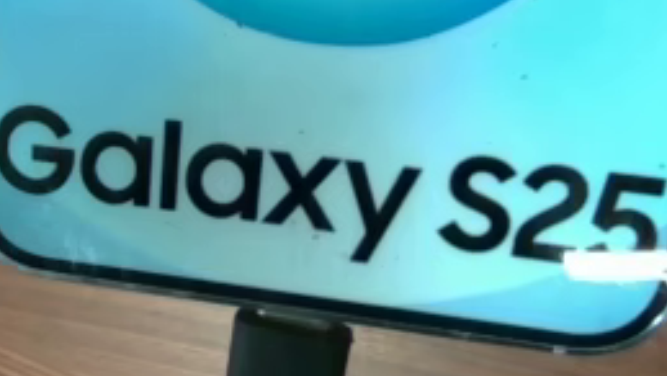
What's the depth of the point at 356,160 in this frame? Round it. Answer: 7 cm
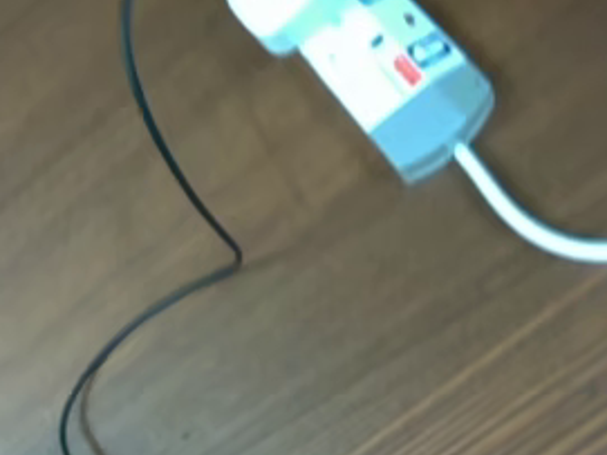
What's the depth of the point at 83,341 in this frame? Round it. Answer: 45 cm
